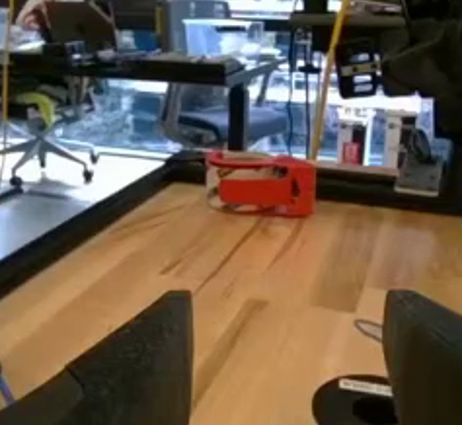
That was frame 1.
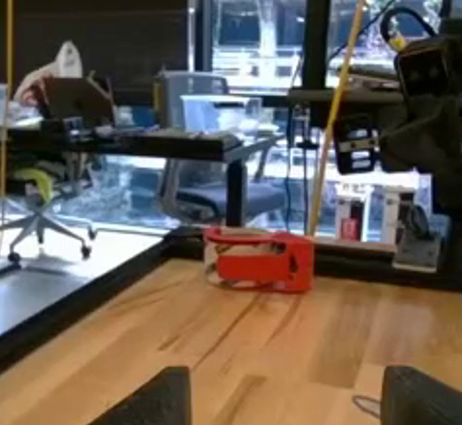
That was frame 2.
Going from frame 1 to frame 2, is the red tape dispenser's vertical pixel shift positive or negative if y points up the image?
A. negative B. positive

A.

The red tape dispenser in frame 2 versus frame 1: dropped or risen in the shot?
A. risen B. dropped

B.

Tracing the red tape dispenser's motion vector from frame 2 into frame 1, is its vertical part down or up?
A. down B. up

B.

